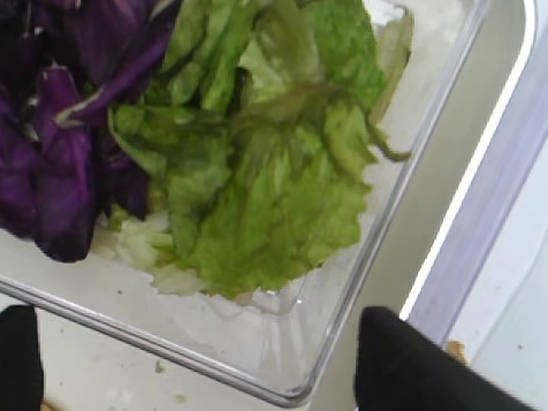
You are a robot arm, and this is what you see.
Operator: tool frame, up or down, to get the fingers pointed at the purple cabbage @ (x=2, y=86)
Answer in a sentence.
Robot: For pointing at the purple cabbage @ (x=2, y=86), the required vertical shift in gripper coordinates is up.
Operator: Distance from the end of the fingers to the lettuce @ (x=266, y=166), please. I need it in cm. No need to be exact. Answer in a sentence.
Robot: The separation between the fingertips and the lettuce @ (x=266, y=166) measures 6cm.
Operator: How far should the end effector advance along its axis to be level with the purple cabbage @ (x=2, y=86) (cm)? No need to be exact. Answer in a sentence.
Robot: The along-axis distance from the fingertips to the purple cabbage @ (x=2, y=86) works out to 9cm.
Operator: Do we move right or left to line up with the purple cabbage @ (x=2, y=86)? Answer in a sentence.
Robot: With the gripper as reference, the purple cabbage @ (x=2, y=86) sits to the left.
